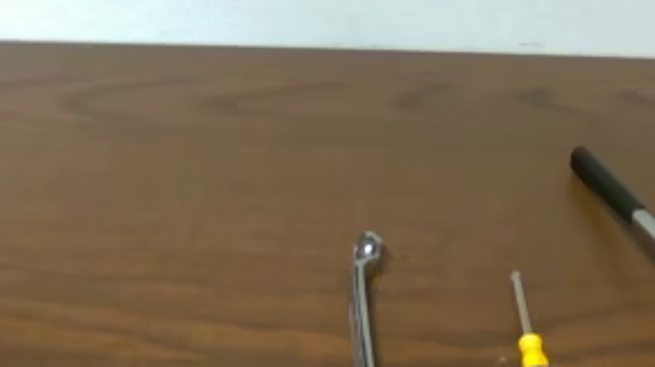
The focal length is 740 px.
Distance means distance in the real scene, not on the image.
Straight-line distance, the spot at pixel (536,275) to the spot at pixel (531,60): 11 inches.
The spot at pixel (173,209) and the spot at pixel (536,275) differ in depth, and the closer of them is the spot at pixel (536,275).
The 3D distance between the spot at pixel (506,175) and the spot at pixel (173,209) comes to 8 inches.
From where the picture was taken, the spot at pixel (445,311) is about 14 inches away.
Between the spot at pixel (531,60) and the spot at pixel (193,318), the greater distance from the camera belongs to the spot at pixel (531,60).
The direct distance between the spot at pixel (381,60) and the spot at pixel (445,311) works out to 12 inches.
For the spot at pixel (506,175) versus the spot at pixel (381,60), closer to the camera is the spot at pixel (506,175).
